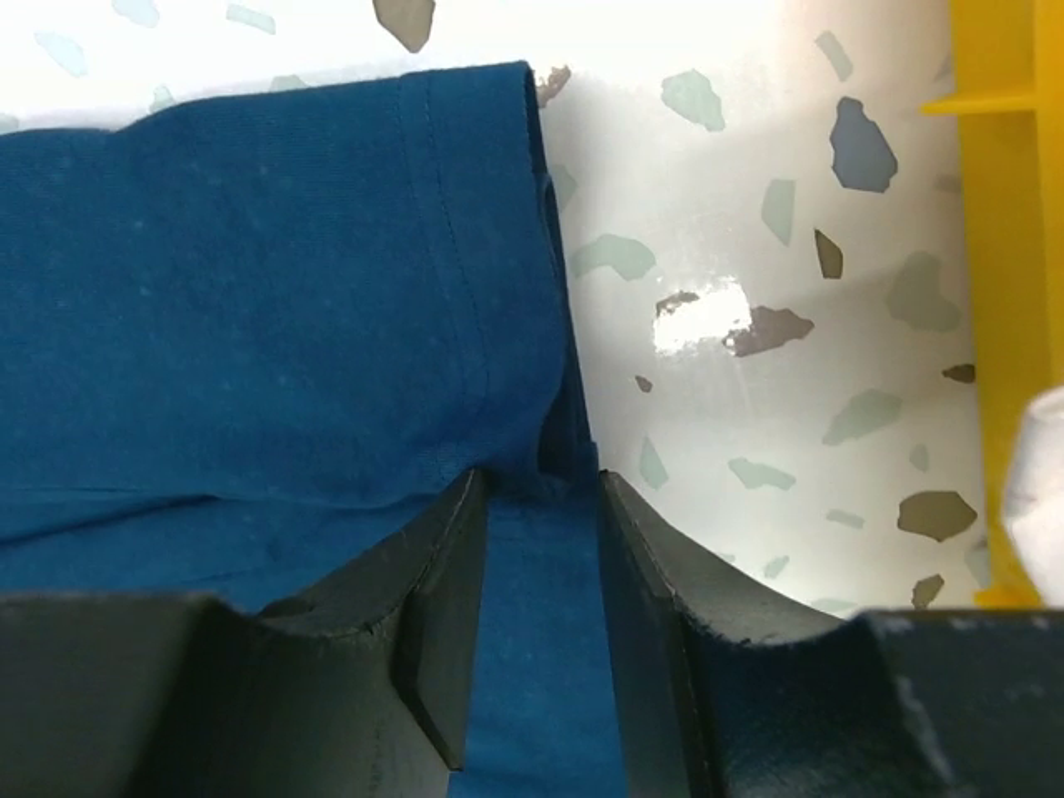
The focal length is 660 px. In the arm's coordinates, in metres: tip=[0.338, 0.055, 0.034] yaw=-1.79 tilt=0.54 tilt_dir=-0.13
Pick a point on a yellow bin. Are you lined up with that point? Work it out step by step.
Yellow bin: at (1006, 103)
Going straight down, the gripper lands at: (541, 469)
Error right in the picture ~ 0.074 m
Error up in the picture ~ 0.078 m
Picture right, in the arm's axes = (cos(yaw), sin(yaw)) = (cos(-1.79), sin(-1.79)) = (-0.217, -0.976)
Picture up, in the arm's axes = (-sin(yaw), cos(yaw)) = (0.976, -0.217)
Move = error right * picture right + error up * picture up = 0.074 * (-0.217, -0.976) + 0.078 * (0.976, -0.217) = (0.060, -0.089) m
Target = tip + move = (0.338, 0.055) + (0.060, -0.089) = (0.398, -0.034) m
Length of the move = sqrt(0.060**2 + (-0.089)**2) = 0.107 m
Lined up (within 0.02 m)? 0.107 >= 0.02, so no
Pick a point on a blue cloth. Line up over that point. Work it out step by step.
Blue cloth: at (286, 306)
Going straight down, the gripper lands at: (541, 469)
Error right in the picture ~ -0.060 m
Error up in the picture ~ 0.039 m
Picture right, in the arm's axes = (cos(yaw), sin(yaw)) = (cos(-1.79), sin(-1.79)) = (-0.217, -0.976)
Picture up, in the arm's axes = (-sin(yaw), cos(yaw)) = (0.976, -0.217)
Move = error right * picture right + error up * picture up = -0.060 * (-0.217, -0.976) + 0.039 * (0.976, -0.217) = (0.051, 0.050) m
Target = tip + move = (0.338, 0.055) + (0.051, 0.050) = (0.389, 0.105) m
Length of the move = sqrt(0.051**2 + 0.050**2) = 0.071 m
Lined up before the move (within 0.02 m)? 0.071 >= 0.02, so no
